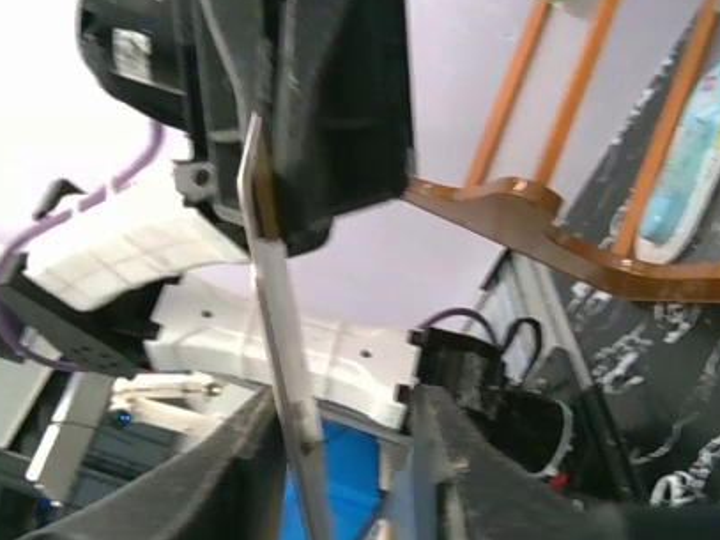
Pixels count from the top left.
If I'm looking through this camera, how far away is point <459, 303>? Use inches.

36.2 inches

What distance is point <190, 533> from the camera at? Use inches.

3.3 inches

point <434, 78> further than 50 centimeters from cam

yes

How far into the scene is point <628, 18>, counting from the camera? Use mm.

745 millimeters

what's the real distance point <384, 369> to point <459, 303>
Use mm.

384 millimeters

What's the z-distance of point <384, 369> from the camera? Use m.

0.552 meters

